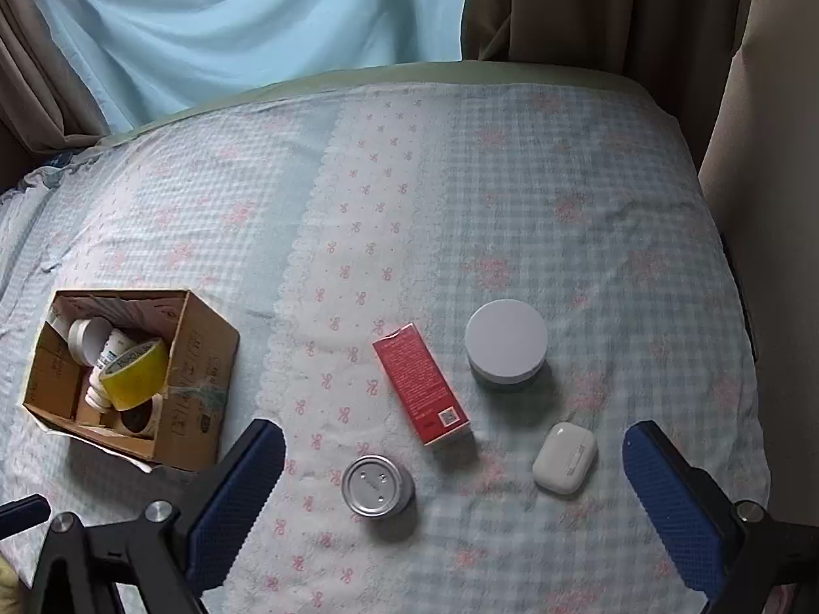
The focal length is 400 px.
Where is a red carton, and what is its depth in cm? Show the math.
Pixel: (421, 384)
Endpoints: (398, 396), (442, 373)
Size in the image = sqrt((442 - 398)^2 + (396 - 373)^2) = 50 px
Actual size: about 4.1 cm
Distance = focal length * actual size / size in the image = 400 * 4.1 / 50 = 32.8 cm
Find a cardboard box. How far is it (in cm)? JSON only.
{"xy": [198, 367], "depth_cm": 33.3}
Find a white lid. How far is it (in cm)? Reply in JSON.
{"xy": [506, 341], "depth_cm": 32.1}
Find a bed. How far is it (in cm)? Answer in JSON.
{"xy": [451, 191], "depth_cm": 46.4}
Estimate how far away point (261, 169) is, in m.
0.529
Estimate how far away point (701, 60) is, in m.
0.482
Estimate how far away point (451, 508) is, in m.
0.313
